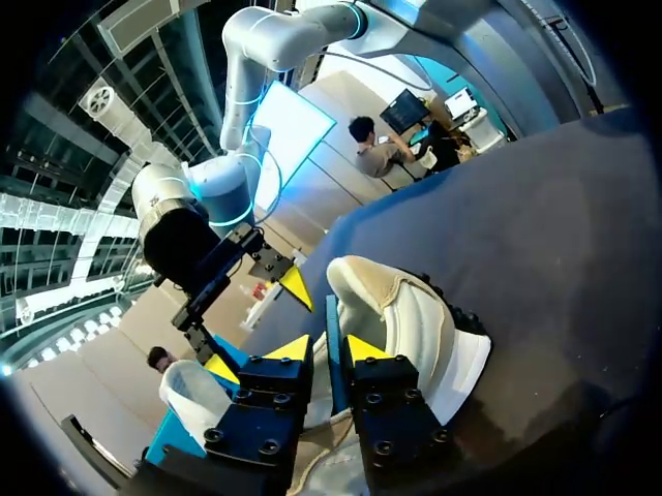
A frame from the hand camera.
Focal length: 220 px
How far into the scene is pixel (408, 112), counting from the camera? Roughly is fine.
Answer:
roughly 188 cm
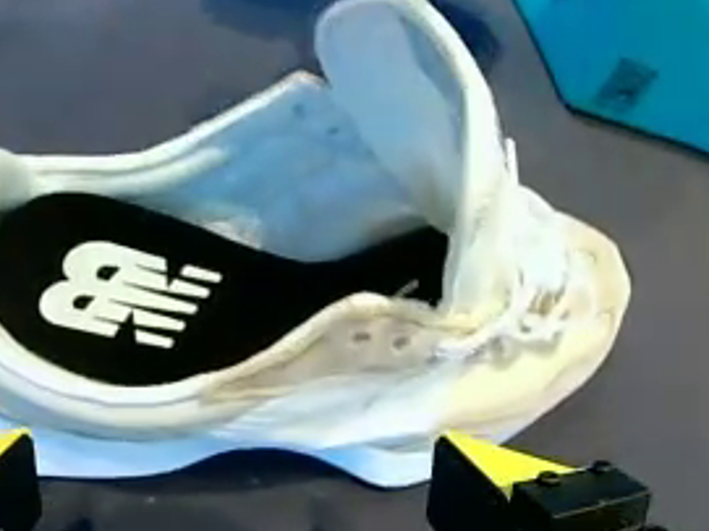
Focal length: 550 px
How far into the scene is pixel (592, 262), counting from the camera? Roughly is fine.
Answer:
roughly 22 cm
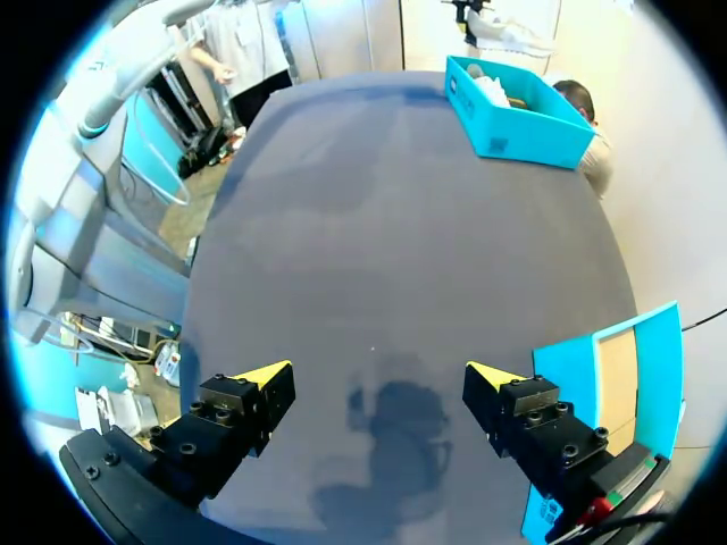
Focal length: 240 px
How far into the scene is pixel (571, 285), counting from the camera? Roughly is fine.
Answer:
roughly 33 cm
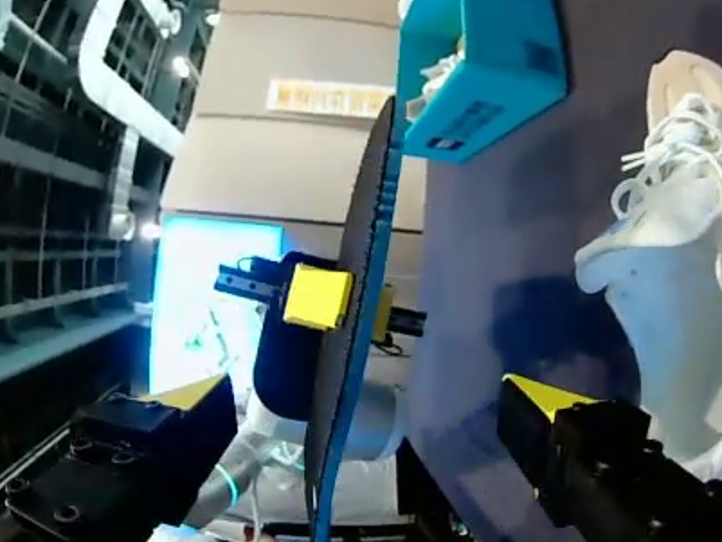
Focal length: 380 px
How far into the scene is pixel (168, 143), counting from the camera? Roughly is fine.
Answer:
roughly 559 cm
